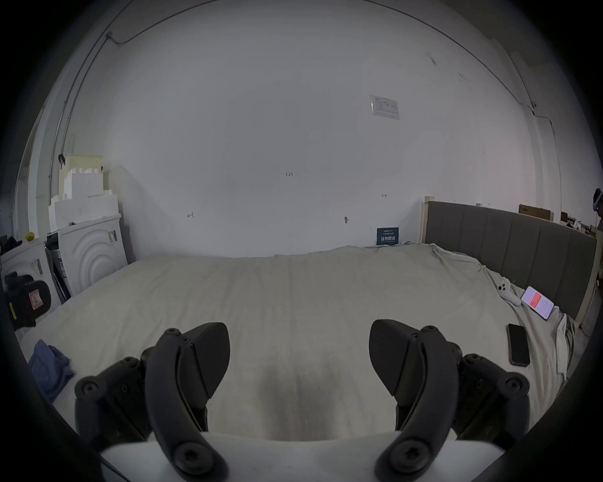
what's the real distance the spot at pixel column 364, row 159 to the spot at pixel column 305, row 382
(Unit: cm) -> About 112.2 cm.
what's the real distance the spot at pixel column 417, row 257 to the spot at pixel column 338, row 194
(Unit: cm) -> About 57.2 cm.
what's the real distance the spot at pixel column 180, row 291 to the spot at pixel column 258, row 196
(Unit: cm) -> About 65.4 cm.
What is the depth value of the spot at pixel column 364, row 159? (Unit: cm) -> Approximately 98.8 cm.
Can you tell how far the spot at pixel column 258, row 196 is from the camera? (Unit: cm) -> About 98.7 cm.
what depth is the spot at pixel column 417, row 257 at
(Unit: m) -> 0.783 m, roughly.
